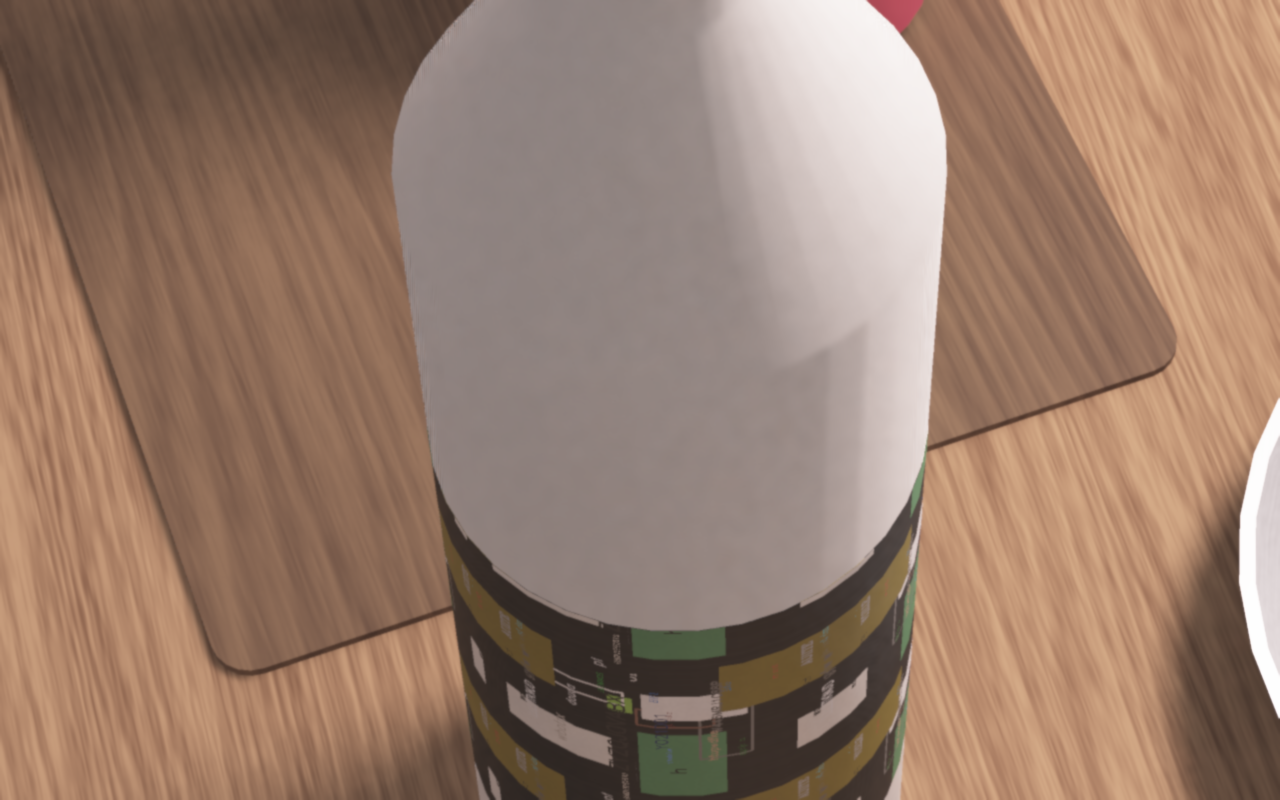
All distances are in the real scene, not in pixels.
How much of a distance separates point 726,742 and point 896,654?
0.136 feet

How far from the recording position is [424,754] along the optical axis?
80.2 cm

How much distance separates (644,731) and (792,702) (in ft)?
0.09

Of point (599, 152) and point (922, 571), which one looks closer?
point (599, 152)

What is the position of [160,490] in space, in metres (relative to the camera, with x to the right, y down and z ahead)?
(-0.106, 0.020, 0.836)

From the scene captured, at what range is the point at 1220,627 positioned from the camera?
0.81m

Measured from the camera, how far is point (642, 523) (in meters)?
0.61

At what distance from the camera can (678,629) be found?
640mm

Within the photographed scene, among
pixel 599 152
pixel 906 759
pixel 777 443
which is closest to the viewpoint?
pixel 599 152

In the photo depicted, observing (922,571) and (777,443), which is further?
(922,571)

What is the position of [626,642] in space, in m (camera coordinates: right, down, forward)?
(-0.002, 0.042, 0.646)

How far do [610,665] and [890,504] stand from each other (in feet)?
0.19

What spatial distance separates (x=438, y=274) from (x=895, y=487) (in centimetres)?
9.9

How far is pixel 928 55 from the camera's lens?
2.932 ft

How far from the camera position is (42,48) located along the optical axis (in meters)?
0.90

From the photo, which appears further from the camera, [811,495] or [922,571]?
[922,571]

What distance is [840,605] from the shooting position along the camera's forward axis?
2.145 feet

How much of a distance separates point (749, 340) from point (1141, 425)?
11.23 inches

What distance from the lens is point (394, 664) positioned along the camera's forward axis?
814 millimetres

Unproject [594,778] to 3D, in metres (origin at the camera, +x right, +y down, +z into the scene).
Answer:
(-0.008, 0.070, 0.696)

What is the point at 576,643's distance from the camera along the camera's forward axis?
652 millimetres

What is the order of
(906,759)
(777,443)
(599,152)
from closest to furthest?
(599,152), (777,443), (906,759)

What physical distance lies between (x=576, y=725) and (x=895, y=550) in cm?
6.7
